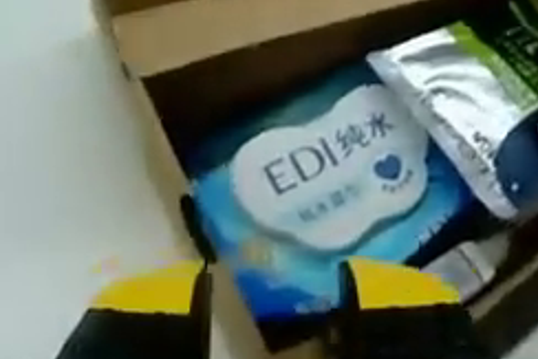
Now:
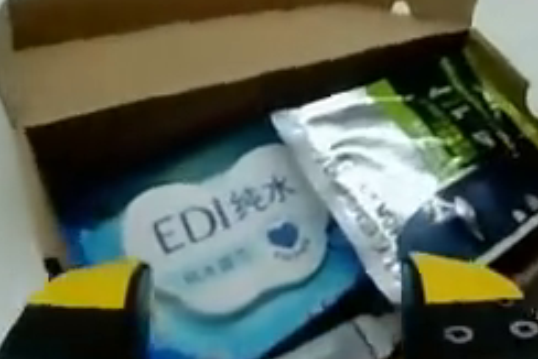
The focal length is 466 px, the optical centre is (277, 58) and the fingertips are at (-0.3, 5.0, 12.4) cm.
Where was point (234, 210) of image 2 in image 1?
[340, 147]
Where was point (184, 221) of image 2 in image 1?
[293, 161]
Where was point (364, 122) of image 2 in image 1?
[449, 59]
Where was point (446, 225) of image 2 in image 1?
[534, 149]
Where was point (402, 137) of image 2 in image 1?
[484, 71]
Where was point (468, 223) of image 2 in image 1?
out of view
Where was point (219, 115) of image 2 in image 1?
[318, 60]
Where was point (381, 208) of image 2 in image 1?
[476, 135]
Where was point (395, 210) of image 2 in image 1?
[489, 136]
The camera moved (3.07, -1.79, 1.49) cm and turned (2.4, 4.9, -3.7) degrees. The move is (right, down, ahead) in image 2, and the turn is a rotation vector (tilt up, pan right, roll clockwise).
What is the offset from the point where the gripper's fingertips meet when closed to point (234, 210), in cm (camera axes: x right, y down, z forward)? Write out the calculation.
Same point in image 1: (340, 147)
Lens distortion: small
Corrected for the turn = (340, 147) rotated by (-2.4, -4.9, 3.7) degrees = (294, 169)
Shift in x = 294 - 234 = 60 px
Pixels from centre = 294 - 277 = 17 px
Depth = (focal length * move right - pixels from centre * move ahead) / shift = (466 * 3.07 - 17 * 1.49) / 60 = (1430.62 - 25.33) / 60 = 1405.29 / 60 = 23.4 cm
Right of the camera ~ -2.2 cm
Down from the camera ~ 7.9 cm
From the fingertips = (right, down, depth) - fingertips = (-2.2, 7.9, 23.4) - (-0.3, 5.0, 12.4) = (-1.9, 2.9, 11.0) cm
Between the fingers? no
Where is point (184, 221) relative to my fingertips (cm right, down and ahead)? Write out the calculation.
Same point in image 1: (293, 161)
Lens distortion: too large to triangulate
Estimated depth ~ 21.6 cm
Right of the camera ~ -4.6 cm
Down from the camera ~ 8.0 cm
From the fingertips = (right, down, depth) - fingertips = (-4.6, 8.0, 21.6) - (-0.3, 5.0, 12.4) = (-4.3, 3.0, 9.2) cm
Between the fingers? no
